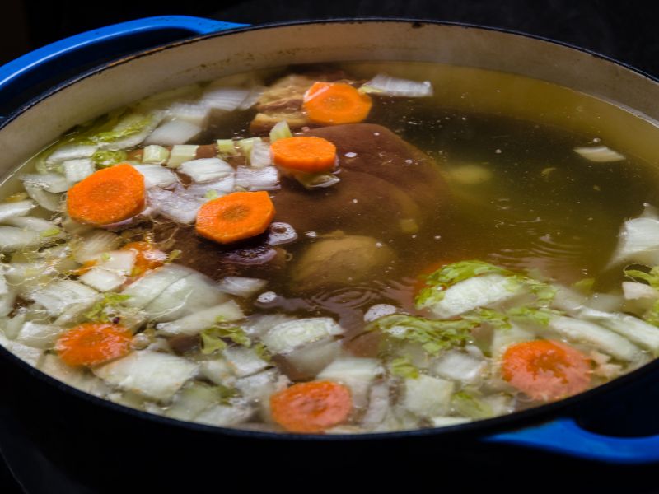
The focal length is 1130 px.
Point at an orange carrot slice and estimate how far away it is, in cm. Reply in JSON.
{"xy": [546, 369], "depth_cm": 39.7}
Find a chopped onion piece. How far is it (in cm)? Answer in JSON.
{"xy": [148, 374], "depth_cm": 40.1}
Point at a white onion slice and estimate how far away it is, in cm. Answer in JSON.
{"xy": [399, 86], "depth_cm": 59.2}
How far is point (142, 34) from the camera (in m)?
0.563
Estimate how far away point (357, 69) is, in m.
0.611
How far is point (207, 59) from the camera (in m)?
0.594
